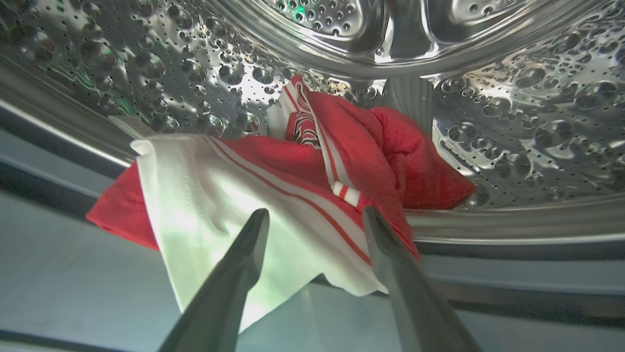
1. How far is the point at (459, 34) from me, looking through this camera in centimetres?
Roughly 27.7 cm from the viewpoint.
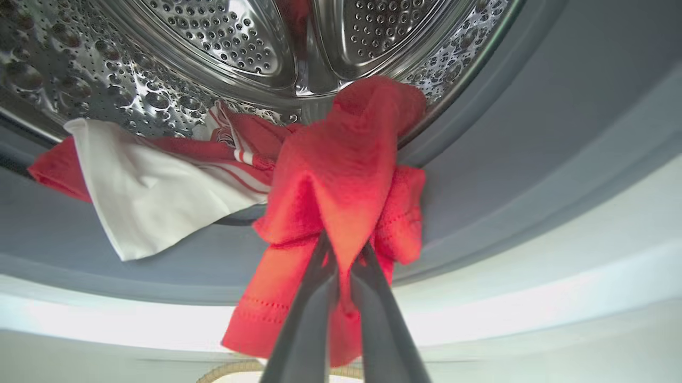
2. How far is the point at (170, 209) from me, looking through this camera in centimetres?
Roughly 16.0 cm from the viewpoint.
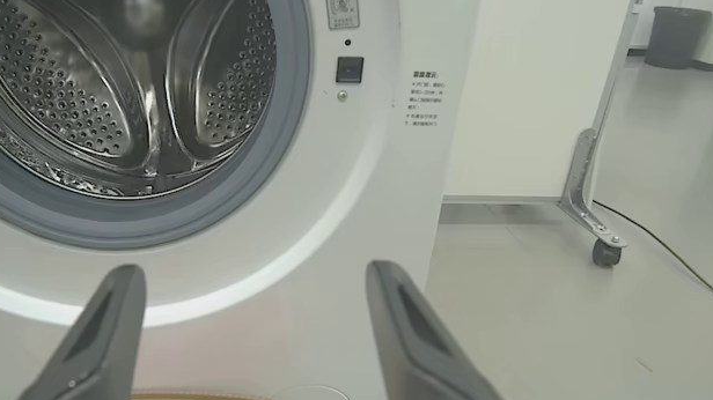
3. How far is the dark bin at (674, 39) from me, looking through this camera in centimetres?
Roughly 362.9 cm from the viewpoint.
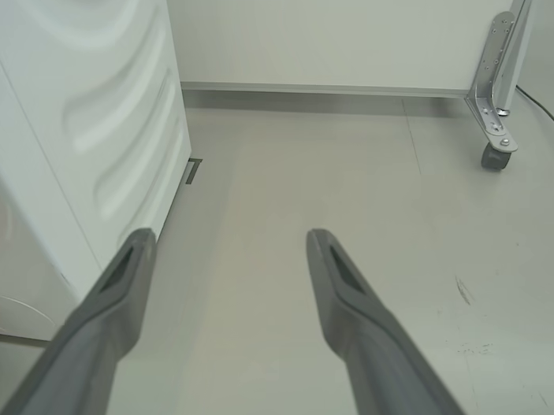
4. How far is the metal leg at (496, 79) from me, looking through this camera in centimetres?
Roughly 91.8 cm from the viewpoint.
